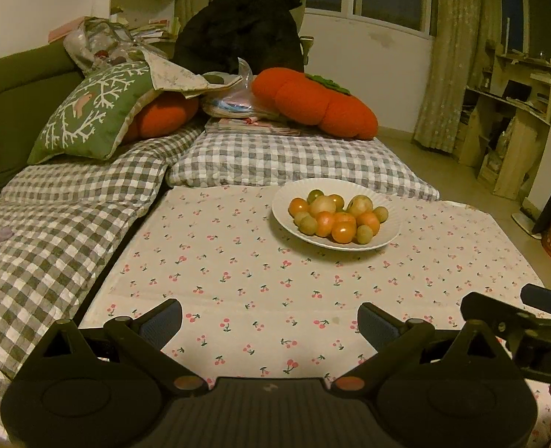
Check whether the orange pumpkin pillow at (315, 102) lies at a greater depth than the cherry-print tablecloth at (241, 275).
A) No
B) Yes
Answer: B
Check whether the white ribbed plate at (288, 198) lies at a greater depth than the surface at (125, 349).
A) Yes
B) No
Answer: A
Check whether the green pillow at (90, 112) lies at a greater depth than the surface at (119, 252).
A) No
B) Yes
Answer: B
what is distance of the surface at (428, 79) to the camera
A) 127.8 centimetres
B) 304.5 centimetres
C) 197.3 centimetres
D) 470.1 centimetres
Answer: C
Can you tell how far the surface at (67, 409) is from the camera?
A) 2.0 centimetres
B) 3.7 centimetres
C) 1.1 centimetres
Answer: B
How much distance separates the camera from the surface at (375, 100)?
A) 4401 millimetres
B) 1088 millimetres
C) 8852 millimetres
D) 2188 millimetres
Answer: D
